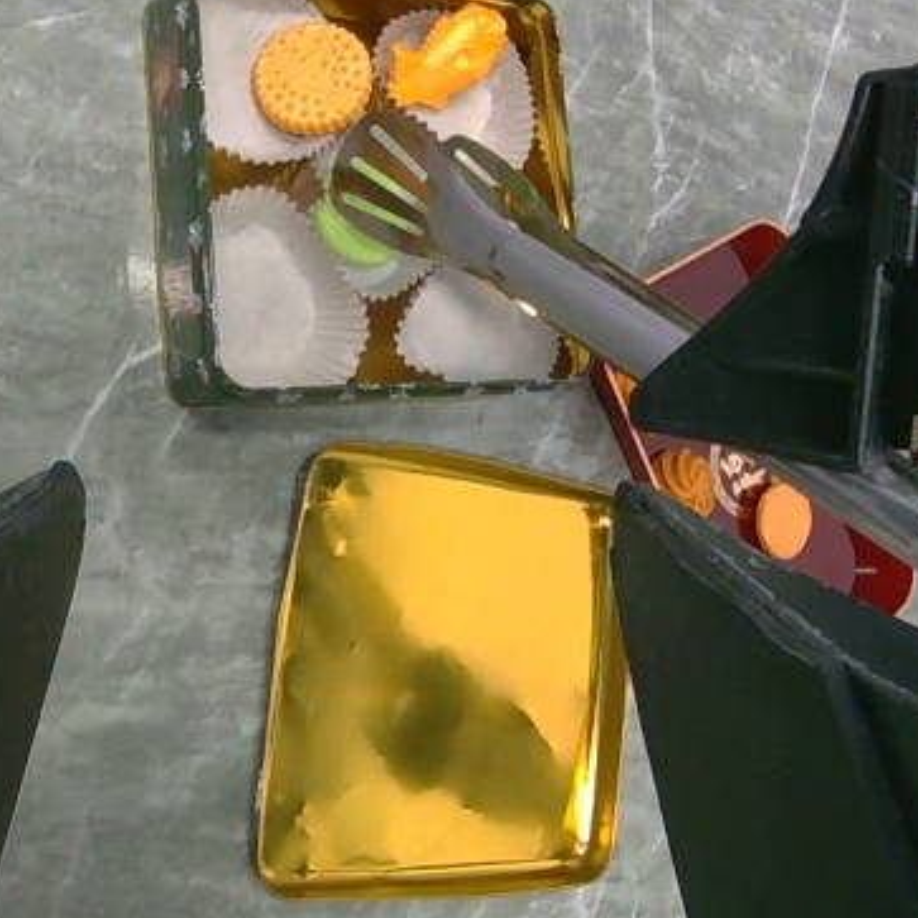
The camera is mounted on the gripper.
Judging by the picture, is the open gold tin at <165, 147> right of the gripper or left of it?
Left.
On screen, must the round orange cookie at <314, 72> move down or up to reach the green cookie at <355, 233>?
Down.
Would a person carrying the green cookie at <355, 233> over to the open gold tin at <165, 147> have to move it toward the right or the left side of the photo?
Left.
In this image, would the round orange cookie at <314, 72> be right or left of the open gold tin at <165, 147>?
Right.
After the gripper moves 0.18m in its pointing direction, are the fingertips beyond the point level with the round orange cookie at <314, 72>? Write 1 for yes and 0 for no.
0
